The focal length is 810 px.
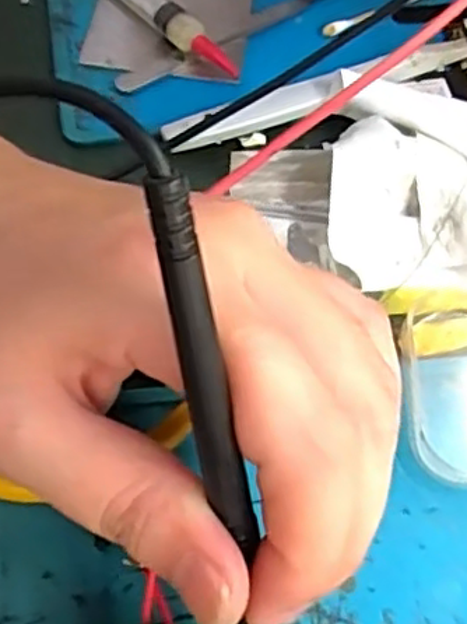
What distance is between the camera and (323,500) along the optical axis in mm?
152

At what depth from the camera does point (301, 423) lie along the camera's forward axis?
14.9 centimetres

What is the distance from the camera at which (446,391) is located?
26.4 cm

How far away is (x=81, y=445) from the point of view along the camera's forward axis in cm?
16.3

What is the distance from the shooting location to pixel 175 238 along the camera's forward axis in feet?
0.432

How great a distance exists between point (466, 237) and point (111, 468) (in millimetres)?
167

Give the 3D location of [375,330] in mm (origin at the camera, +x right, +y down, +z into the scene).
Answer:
(34, 4, 197)

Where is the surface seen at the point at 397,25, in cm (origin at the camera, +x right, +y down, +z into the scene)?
(7.3, -12.6, 34.9)

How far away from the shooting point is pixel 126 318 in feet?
0.513

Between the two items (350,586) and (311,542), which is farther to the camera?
(350,586)

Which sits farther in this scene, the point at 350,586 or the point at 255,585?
the point at 350,586

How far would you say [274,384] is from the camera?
149 millimetres

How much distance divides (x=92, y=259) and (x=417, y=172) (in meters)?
0.166

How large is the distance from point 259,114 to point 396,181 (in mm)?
58

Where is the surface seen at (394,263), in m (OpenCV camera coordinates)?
(0.059, -0.018, 0.293)

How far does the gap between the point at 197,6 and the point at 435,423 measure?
0.697 ft

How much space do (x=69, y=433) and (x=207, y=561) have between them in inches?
1.43

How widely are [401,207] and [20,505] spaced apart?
164mm

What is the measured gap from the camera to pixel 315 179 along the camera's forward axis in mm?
304

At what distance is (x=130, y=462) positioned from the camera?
163 millimetres
